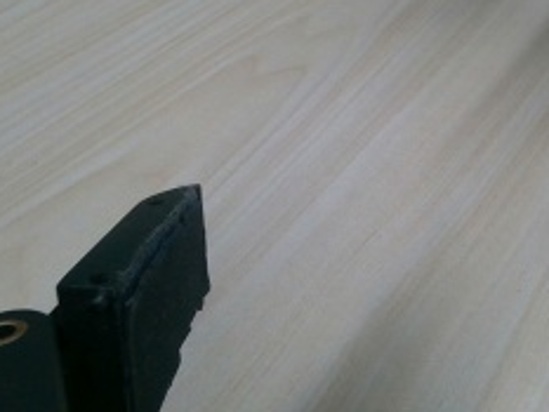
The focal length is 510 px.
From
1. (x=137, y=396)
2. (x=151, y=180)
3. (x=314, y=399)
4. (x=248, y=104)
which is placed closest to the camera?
(x=137, y=396)

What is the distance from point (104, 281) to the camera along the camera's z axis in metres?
0.071

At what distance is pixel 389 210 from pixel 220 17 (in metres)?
0.132

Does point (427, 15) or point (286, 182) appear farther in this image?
point (427, 15)

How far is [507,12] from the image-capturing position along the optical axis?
10.02 inches

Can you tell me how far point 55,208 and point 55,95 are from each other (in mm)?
58

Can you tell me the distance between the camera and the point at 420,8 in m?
0.256

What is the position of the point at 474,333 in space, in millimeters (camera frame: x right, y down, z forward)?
(66, 42, 163)

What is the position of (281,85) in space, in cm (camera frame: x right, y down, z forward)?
(0.4, -5.3, 22.6)

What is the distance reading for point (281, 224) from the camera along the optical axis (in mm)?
188

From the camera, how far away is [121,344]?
0.070m

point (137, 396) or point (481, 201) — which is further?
point (481, 201)

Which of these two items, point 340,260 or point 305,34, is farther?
point 305,34

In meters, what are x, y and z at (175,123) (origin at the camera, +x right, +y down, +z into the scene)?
(-0.040, -0.034, 0.215)

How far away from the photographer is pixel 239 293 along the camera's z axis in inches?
6.85

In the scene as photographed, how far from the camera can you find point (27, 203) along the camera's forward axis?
195 mm

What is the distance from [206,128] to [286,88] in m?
0.040

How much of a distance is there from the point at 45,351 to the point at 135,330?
11mm

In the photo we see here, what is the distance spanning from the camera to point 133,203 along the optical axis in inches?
7.65

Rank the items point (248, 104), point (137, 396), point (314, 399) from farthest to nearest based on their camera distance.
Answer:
point (248, 104) > point (314, 399) > point (137, 396)

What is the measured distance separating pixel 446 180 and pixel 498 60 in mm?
82

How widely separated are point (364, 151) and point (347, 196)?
0.92 inches

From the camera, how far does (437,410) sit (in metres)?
0.151
